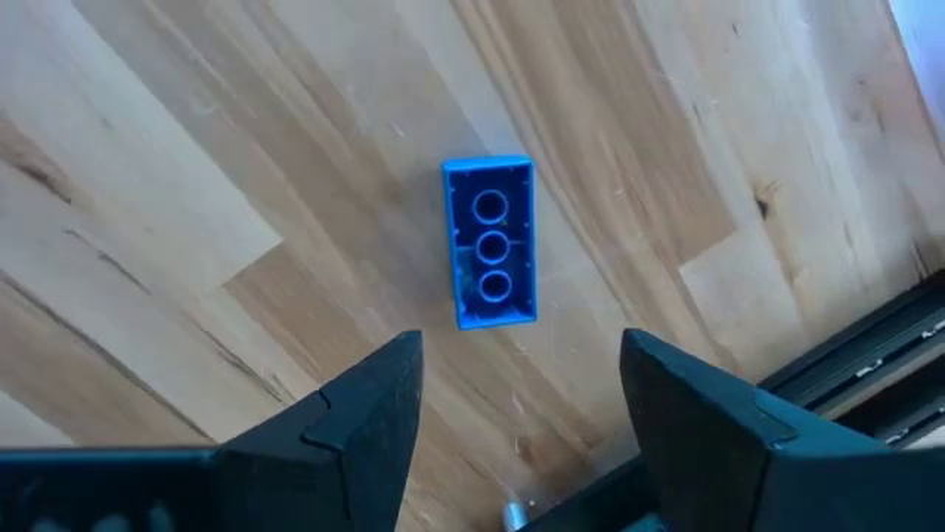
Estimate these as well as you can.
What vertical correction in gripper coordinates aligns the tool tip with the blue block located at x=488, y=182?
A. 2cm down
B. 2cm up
B
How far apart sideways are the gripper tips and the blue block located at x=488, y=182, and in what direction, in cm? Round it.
1cm to the left
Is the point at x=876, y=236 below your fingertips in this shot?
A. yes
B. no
B
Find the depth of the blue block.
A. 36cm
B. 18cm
B
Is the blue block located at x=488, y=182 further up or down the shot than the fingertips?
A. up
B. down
A
